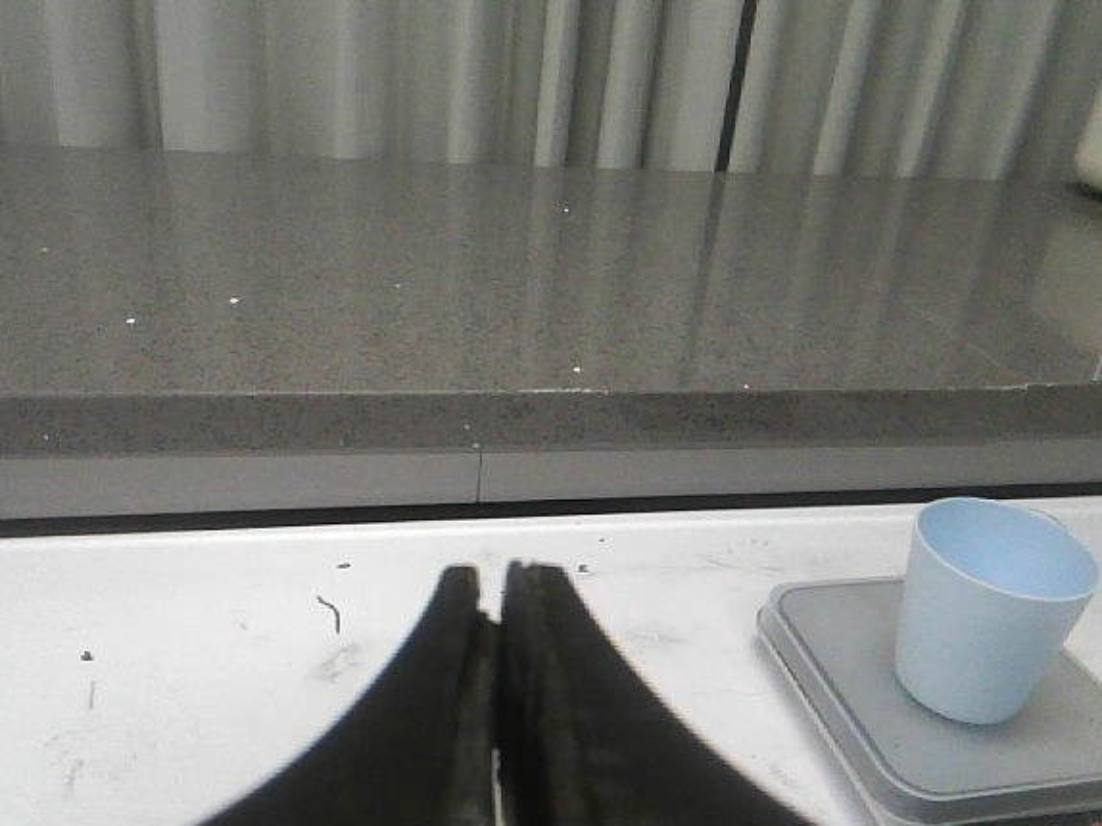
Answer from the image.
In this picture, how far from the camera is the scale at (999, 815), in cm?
The depth is 40.3 centimetres.
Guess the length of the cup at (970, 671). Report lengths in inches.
Probably 3.9 inches.
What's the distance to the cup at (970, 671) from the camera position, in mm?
Roughly 411 millimetres.
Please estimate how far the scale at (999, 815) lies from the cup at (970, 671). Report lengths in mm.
They're about 60 millimetres apart.
